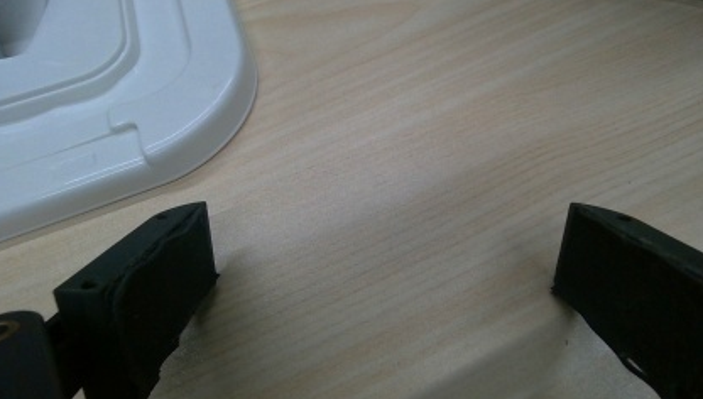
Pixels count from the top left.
Can you tell how far the surface at (259,129) is from the camera? In centimeters, please. That's 12.2 centimeters.
Can you tell how far the surface at (17,279) is from the camera? In centimeters, please. That's 10.1 centimeters.
Can you tell how far the surface at (228,188) is from the camera? In centimeters, please. That's 11.3 centimeters.
